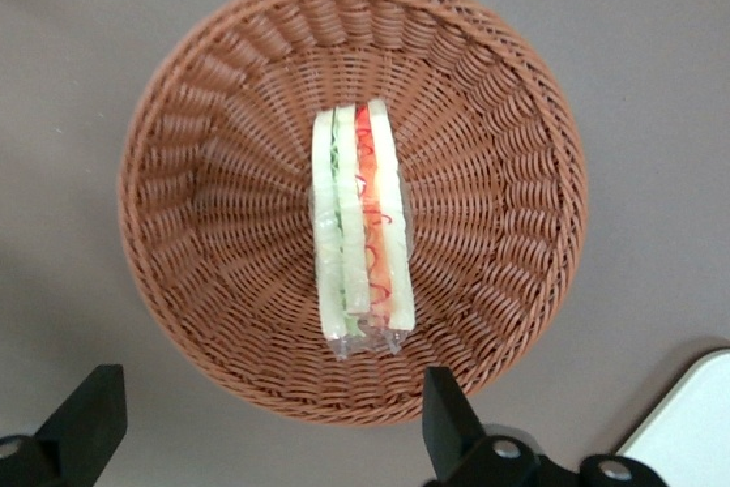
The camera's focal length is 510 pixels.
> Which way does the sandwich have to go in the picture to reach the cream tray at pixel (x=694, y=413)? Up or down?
Down.
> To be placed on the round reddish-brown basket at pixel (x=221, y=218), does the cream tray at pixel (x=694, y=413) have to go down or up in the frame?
Up.
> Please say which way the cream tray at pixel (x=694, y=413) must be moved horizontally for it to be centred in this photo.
Left.
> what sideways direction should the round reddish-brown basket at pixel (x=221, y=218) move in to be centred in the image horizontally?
Right.
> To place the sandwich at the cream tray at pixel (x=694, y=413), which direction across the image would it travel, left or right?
Right.
